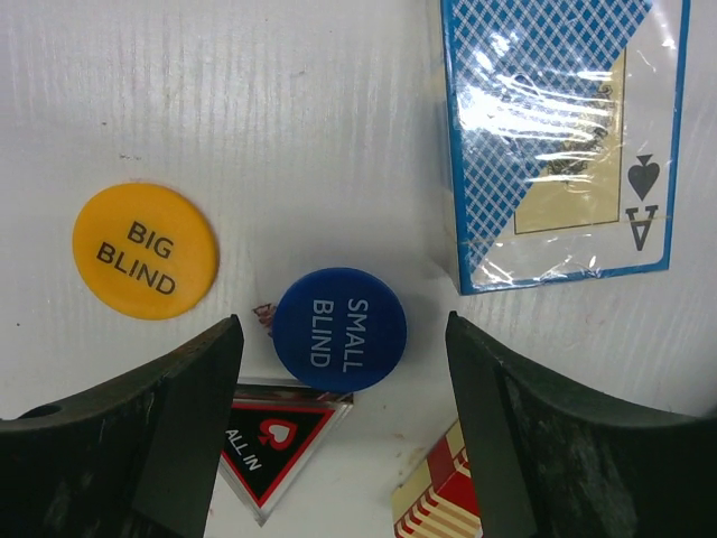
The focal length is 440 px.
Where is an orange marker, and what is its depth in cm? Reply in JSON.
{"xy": [145, 251], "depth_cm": 15.1}
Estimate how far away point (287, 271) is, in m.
0.156
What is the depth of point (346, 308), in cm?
15.2
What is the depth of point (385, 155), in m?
0.144
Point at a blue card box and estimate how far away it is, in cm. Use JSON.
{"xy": [560, 136], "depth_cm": 12.2}
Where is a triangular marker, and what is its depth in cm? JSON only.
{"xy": [270, 442], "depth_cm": 17.0}
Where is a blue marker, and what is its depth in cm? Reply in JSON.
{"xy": [341, 328], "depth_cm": 15.4}
